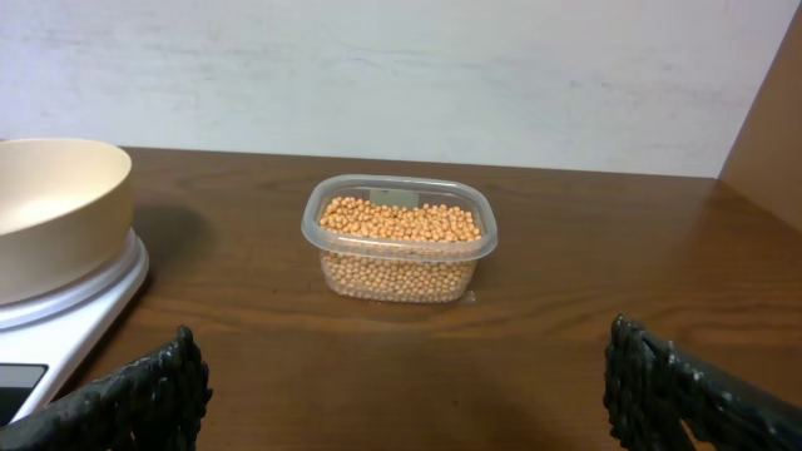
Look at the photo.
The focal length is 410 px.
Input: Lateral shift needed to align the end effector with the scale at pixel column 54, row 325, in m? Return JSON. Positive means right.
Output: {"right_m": -0.237}
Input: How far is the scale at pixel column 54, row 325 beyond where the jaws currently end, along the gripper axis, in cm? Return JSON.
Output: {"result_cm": 15.0}
